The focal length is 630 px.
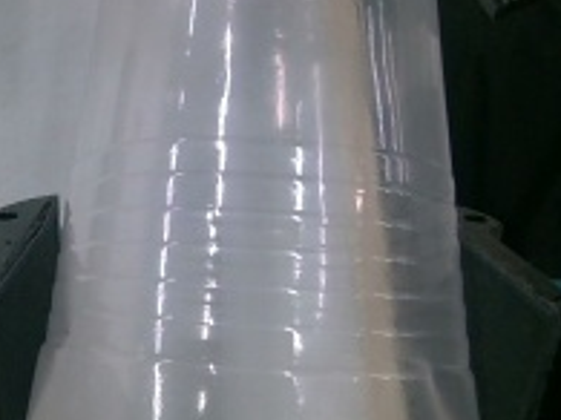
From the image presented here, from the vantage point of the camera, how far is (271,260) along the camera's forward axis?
0.076 metres

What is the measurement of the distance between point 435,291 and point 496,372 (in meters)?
0.014

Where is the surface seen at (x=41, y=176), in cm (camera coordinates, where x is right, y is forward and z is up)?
(-7.3, 18.4, 1.0)

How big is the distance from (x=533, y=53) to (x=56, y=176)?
10.68 inches

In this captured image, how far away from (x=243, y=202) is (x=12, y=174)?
13.1cm

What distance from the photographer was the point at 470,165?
1.134 feet

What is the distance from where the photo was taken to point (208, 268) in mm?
75

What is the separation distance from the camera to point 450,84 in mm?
350

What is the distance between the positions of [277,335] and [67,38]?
0.155 m

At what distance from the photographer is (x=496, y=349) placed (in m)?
0.087

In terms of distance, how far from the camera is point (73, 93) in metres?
0.192

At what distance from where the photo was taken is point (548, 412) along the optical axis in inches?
3.16

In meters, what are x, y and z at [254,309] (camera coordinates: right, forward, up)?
(-0.003, 0.074, -0.012)

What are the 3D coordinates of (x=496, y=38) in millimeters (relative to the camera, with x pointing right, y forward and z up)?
(111, 355, 90)

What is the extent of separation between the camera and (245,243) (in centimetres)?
7.6

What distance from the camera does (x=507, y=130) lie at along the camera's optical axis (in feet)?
1.141

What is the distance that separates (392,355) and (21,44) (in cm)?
16.4

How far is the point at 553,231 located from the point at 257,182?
0.991 feet
